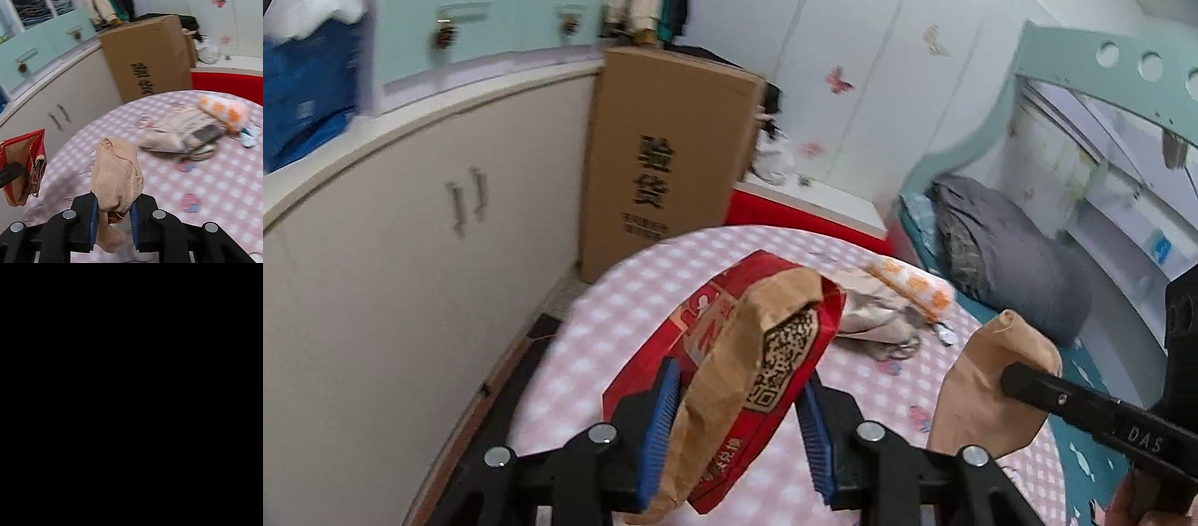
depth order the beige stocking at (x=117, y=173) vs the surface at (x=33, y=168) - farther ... The surface at (x=33, y=168)
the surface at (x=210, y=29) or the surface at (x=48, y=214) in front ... The surface at (x=48, y=214)
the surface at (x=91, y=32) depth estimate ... 102 centimeters
